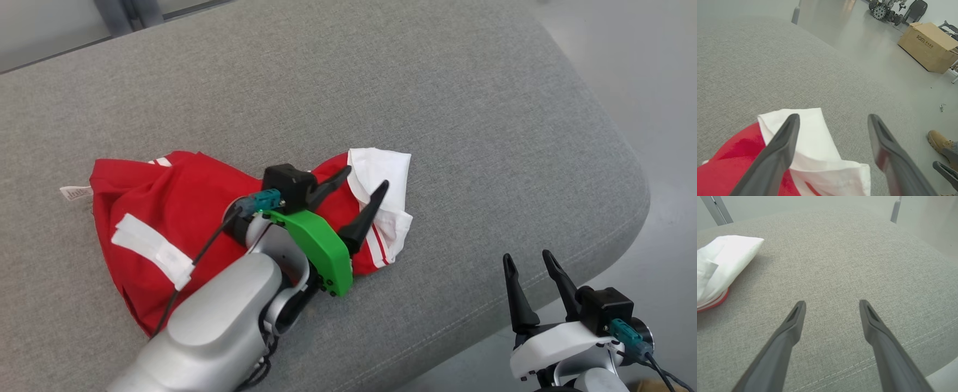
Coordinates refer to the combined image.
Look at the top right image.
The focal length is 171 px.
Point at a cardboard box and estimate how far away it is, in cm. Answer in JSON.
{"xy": [929, 45], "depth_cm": 193.5}
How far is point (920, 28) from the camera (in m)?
2.035
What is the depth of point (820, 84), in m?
0.300
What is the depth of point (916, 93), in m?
1.489
